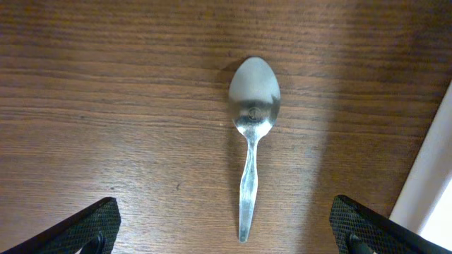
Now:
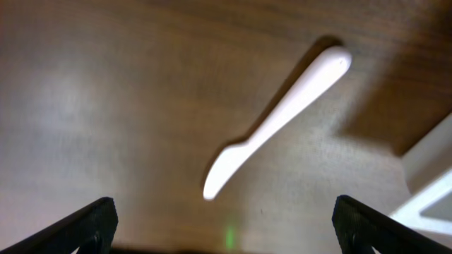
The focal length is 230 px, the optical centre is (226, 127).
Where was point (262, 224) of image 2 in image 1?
out of view
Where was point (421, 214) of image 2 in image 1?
out of view
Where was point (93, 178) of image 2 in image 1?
out of view
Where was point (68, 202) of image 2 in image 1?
out of view
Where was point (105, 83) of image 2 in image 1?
out of view
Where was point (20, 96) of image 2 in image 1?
out of view
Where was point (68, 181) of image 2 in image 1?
out of view
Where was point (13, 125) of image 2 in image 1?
out of view
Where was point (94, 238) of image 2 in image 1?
on the gripper
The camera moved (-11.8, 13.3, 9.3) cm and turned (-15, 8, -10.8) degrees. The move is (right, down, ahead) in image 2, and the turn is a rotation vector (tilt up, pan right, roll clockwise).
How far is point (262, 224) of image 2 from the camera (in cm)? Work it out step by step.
Match in image 1: out of view, so can't triangulate
Depth by eye ≈ 27.1 cm
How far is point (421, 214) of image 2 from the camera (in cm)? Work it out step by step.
Match in image 1: out of view, so can't triangulate
Depth by eye ≈ 16.3 cm
